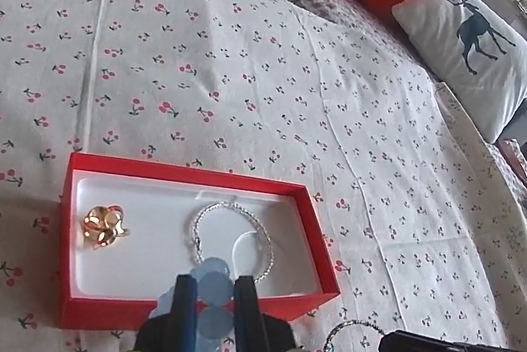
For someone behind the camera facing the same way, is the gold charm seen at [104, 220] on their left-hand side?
yes

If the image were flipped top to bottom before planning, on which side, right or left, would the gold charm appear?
left

